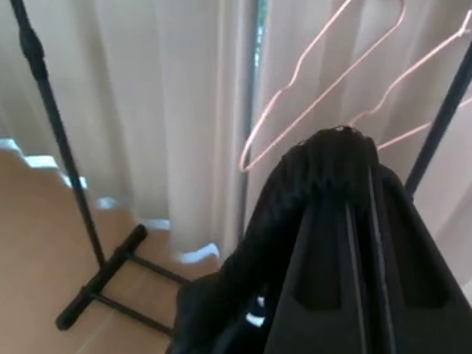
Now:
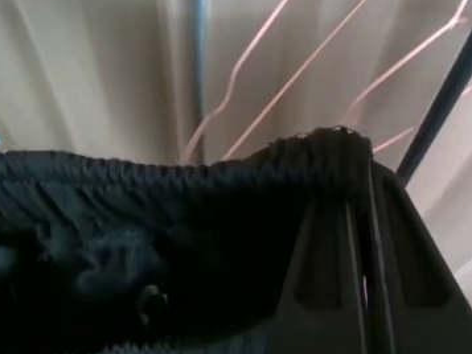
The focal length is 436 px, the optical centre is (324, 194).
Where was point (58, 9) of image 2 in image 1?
[136, 39]
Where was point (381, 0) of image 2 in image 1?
[405, 29]
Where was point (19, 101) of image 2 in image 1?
[86, 120]
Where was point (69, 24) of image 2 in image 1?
[143, 51]
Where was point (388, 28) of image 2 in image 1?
[410, 52]
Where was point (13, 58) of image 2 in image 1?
[88, 82]
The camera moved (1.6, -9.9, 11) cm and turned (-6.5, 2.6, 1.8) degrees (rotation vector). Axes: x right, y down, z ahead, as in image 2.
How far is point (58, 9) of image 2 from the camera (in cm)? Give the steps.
In image 1: (136, 39)
Lens distortion: too large to triangulate
Estimated depth ≈ 81.3 cm
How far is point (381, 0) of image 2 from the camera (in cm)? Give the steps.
In image 1: (405, 29)
Lens distortion: small
Without the rotation = (405, 29) rotated by (6.5, -2.6, -1.8) degrees = (382, -31)
Shift in y = -31 - 0 = -31 px
Pixels from centre = -31 - 194 = -225 px
Depth = (focal length · move down - pixels from centre · move ahead) / shift = (436 · (-9.9) - (-225) · 11) / (-31) = (-4316.4 - (-2475)) / (-31) = -1841.4 / (-31) = 59.4 cm
